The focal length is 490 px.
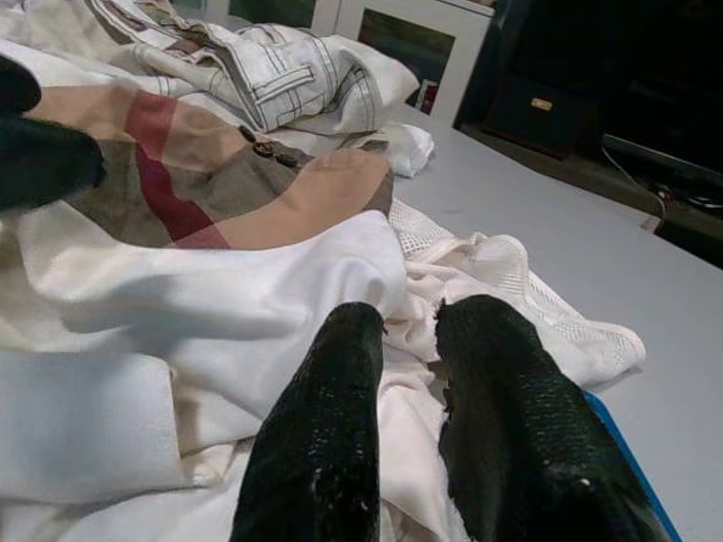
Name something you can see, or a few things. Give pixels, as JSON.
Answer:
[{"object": "hanger", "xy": [640, 470]}]

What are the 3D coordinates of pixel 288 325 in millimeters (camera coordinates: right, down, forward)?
(-26, 19, 173)

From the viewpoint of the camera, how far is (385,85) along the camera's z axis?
0.423m

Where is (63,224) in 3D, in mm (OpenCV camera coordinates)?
(-107, -17, 177)

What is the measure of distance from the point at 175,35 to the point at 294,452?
0.538m

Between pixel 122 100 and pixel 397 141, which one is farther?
pixel 397 141

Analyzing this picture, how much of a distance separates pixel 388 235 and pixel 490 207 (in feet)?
1.108

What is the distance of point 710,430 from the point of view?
10.90 inches

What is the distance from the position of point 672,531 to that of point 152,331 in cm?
22.9

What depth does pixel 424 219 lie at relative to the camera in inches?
11.44

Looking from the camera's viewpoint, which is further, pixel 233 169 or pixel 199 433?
pixel 233 169

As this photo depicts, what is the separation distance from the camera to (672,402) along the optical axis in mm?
292

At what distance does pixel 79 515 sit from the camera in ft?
0.461

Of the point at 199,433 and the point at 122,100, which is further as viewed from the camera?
the point at 122,100

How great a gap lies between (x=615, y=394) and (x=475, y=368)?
24.6 centimetres

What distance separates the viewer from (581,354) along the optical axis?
11.29 inches

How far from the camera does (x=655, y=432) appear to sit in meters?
0.262

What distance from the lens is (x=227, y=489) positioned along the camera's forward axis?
157mm
